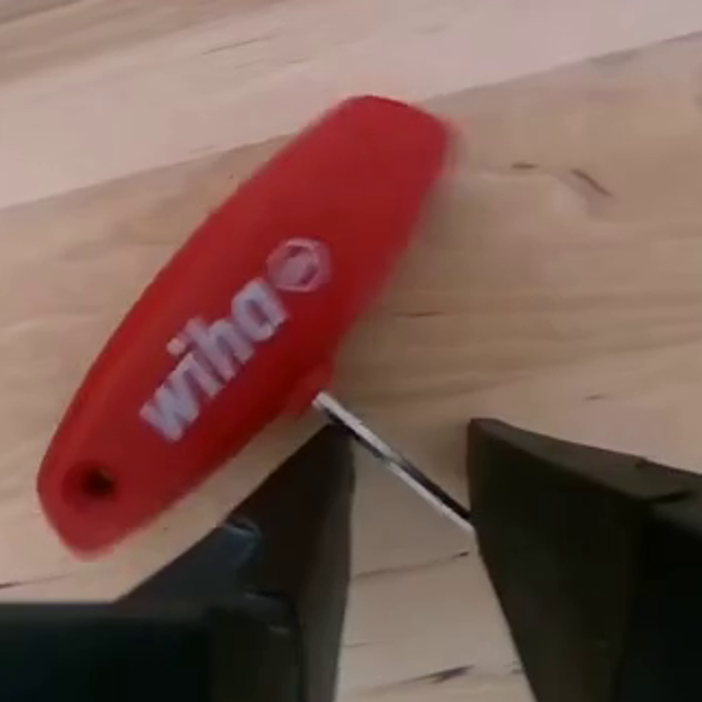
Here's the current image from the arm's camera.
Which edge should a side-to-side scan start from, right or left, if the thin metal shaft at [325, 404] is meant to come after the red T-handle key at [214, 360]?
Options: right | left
left

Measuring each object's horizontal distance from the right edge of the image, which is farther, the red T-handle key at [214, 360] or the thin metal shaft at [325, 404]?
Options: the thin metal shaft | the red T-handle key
the red T-handle key

